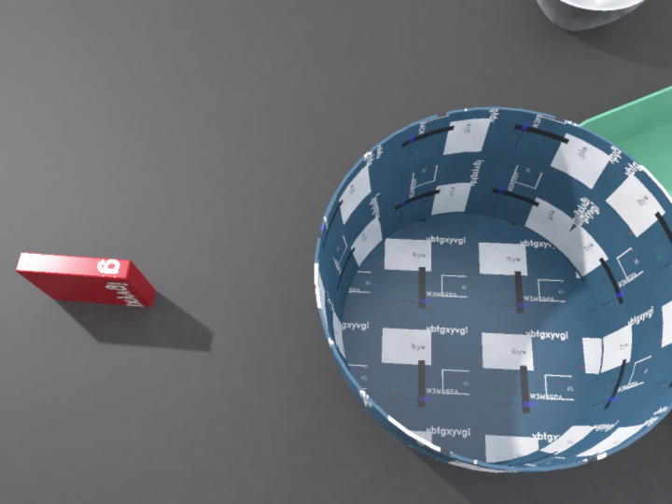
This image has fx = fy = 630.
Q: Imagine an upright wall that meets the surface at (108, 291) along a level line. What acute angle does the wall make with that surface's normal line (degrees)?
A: 90
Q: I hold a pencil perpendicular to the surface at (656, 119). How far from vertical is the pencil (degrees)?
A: 90
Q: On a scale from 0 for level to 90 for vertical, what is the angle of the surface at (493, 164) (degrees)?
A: 84
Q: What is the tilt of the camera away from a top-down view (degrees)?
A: 23
